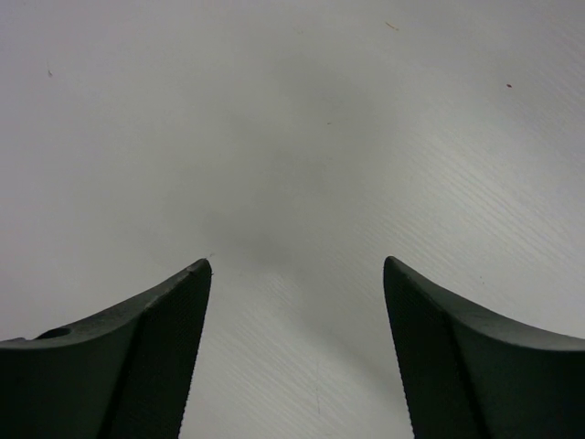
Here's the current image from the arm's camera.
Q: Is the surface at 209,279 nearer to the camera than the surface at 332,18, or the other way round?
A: the surface at 209,279
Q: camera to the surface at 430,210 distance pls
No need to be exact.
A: around 11 inches
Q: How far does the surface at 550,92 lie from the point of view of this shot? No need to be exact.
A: around 10 inches
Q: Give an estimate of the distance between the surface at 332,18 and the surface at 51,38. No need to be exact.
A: around 9 inches
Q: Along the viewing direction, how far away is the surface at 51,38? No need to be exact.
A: around 11 inches
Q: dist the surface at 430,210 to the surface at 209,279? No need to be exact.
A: around 7 inches
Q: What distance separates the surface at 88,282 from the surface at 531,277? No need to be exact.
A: around 14 inches
